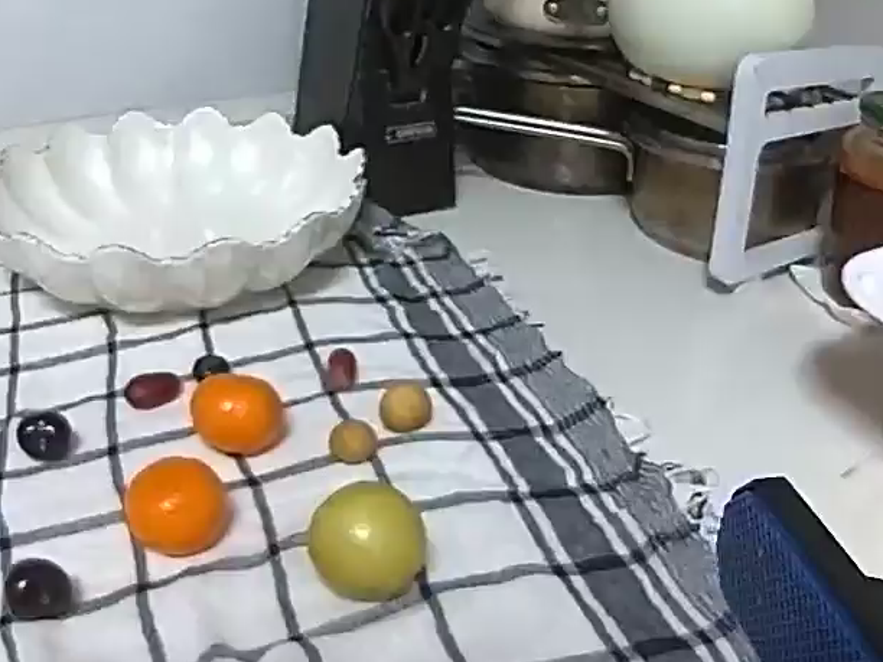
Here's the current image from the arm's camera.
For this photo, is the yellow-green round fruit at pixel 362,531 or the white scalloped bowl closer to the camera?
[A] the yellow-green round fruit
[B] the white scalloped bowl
A
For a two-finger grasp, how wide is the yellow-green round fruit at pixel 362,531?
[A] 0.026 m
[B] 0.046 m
B
